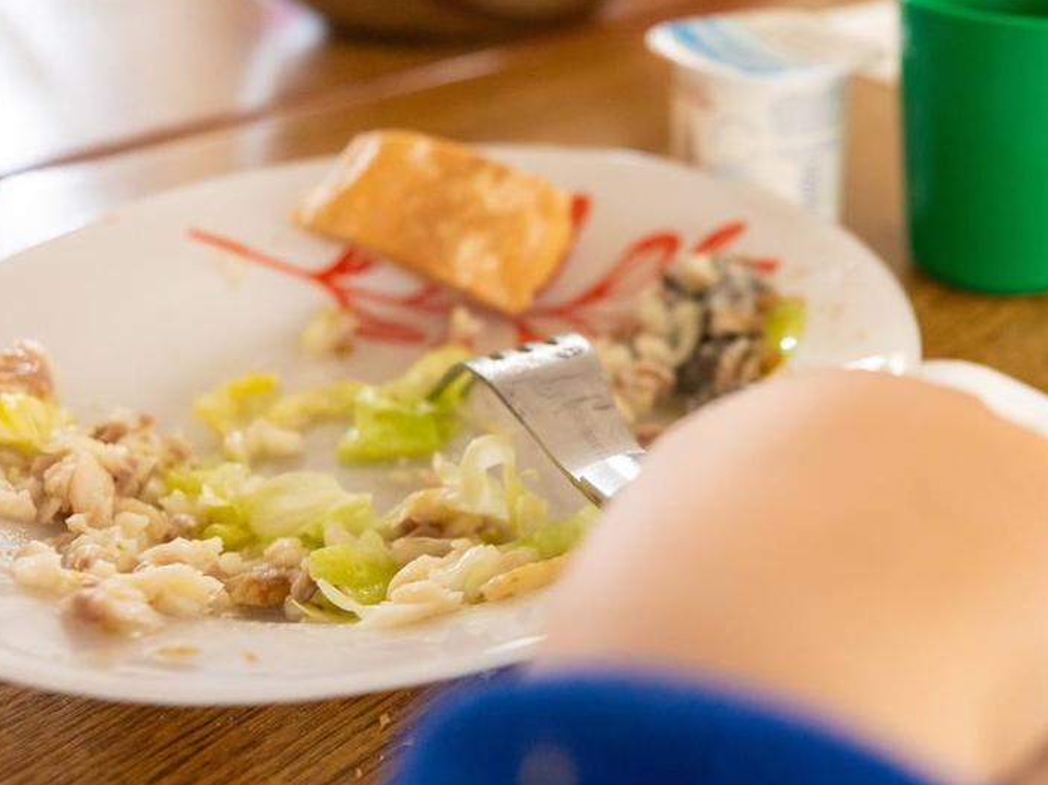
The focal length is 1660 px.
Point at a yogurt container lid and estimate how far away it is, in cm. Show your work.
Location: (763, 48)
Opposite edges: (649, 40), (878, 55)
Apparent size = sqrt((878 - 649)^2 + (55 - 40)^2) = 229 px
Actual size ≈ 6.4 cm
Depth = focal length * actual size / apparent size = 1660 * 6.4 / 229 = 46.4 cm
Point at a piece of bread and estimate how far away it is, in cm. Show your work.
Location: (446, 214)
Opposite edges: (321, 181), (563, 253)
Apparent size = sqrt((563 - 321)^2 + (253 - 181)^2) = 252 px
Actual size ≈ 6.4 cm
Depth = focal length * actual size / apparent size = 1660 * 6.4 / 252 = 42.2 cm
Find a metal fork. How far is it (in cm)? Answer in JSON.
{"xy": [615, 457], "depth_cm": 33.0}
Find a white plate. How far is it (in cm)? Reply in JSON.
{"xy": [202, 334], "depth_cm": 40.0}
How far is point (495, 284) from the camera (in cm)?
41.5
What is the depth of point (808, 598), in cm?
21.9
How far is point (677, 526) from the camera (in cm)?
22.7
